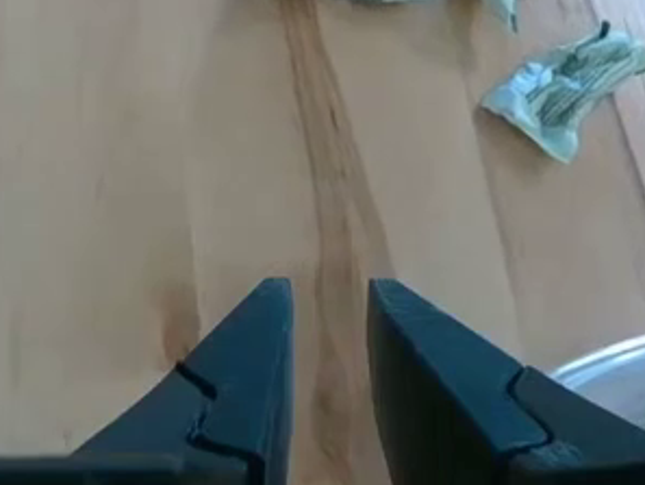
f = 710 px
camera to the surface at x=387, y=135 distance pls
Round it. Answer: roughly 20 centimetres
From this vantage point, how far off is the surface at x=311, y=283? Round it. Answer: roughly 18 centimetres
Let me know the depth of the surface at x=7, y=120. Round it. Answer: roughly 17 centimetres
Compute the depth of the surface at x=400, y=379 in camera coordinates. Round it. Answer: roughly 9 centimetres
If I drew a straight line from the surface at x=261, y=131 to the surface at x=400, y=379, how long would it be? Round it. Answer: roughly 11 centimetres
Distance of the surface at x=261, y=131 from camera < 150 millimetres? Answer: no
